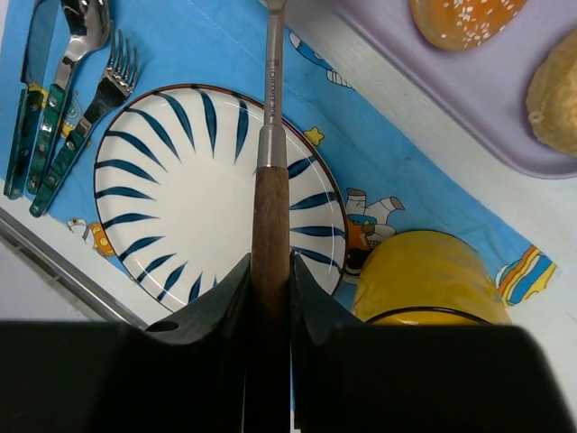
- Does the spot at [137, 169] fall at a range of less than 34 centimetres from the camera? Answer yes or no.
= yes
